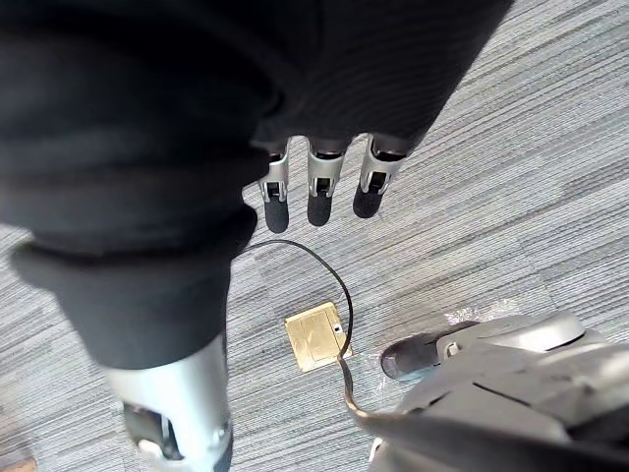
is the brass floor plate at (315, 331) too wide for a gripper opening of 14 cm? nope
Which direction in the image, down or up, should the brass floor plate at (315, 331) be moved toward the black garment at (136, 103)? up
The black garment at (136, 103) doesn't move, so does the brass floor plate at (315, 331) have to travel farther from the camera or closer to the camera to get to it? closer
